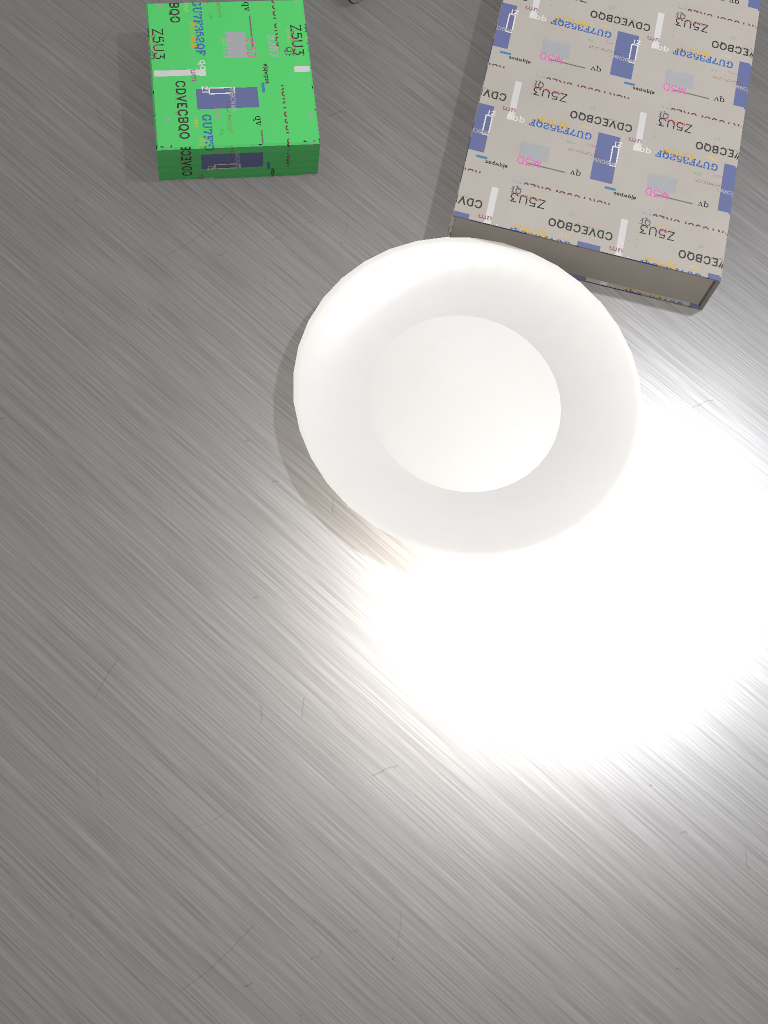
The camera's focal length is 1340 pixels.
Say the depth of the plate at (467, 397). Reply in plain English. Around 0.610 metres.
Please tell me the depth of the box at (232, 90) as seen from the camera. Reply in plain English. The box at (232, 90) sits about 0.629 metres away.
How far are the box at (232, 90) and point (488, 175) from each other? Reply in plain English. Somewhere around 0.127 metres.
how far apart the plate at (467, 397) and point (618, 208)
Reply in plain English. About 0.116 metres.
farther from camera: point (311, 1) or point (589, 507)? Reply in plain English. I think point (311, 1).
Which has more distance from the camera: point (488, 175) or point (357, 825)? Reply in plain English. Point (488, 175) is further.
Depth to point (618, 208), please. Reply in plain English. Depth: 0.626 metres.
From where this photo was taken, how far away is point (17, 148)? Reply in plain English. That's 0.637 metres.
